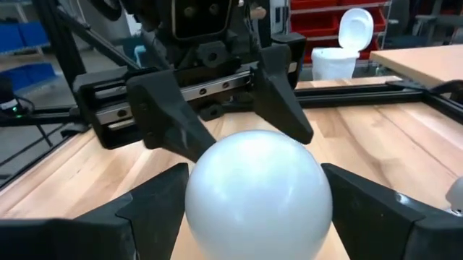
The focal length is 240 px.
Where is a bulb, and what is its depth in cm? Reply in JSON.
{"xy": [259, 208], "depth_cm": 8.0}
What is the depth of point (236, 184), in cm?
8.4
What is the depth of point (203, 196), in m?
0.09
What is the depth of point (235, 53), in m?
0.18
